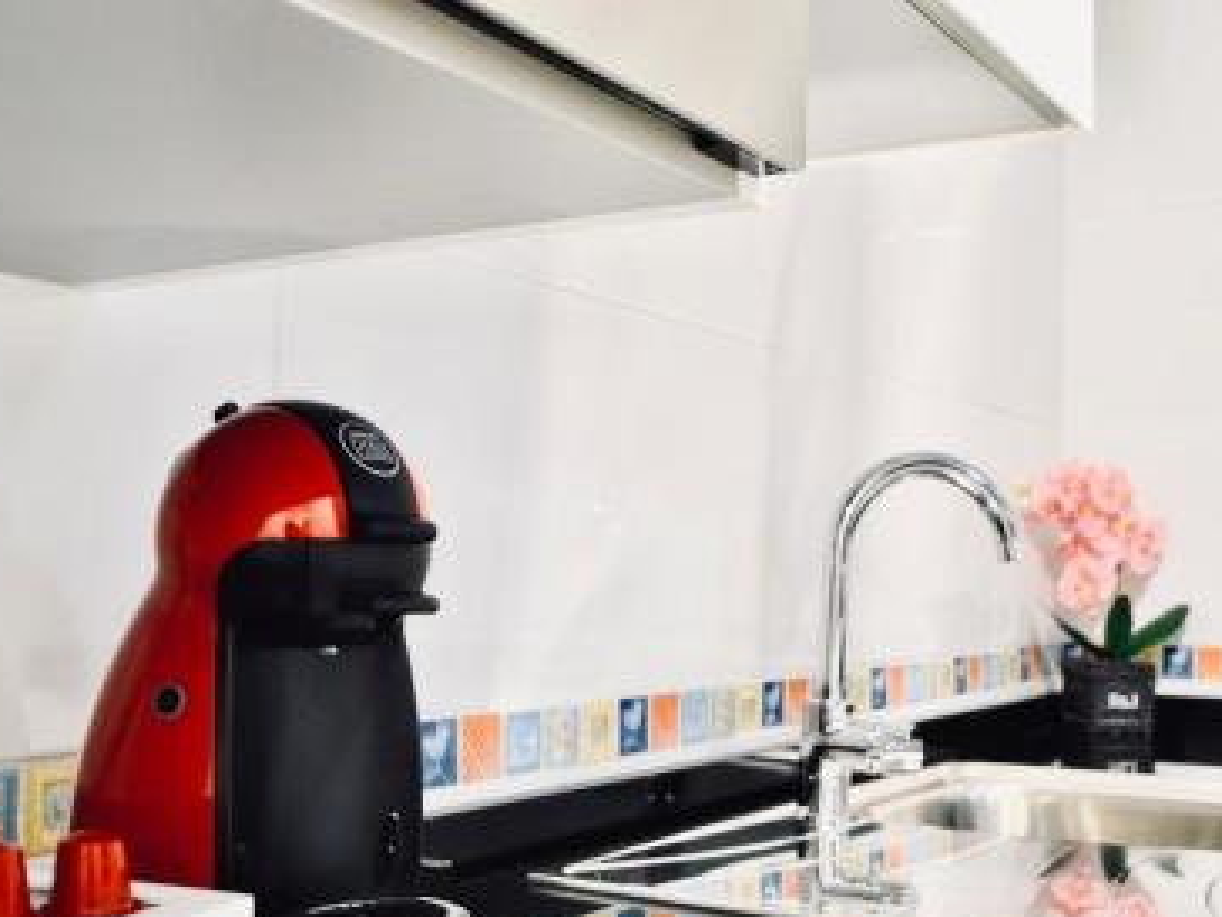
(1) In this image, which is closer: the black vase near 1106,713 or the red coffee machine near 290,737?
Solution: Between the black vase near 1106,713 and the red coffee machine near 290,737, the one closer to the camera is the red coffee machine.
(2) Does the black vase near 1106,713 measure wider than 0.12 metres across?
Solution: No
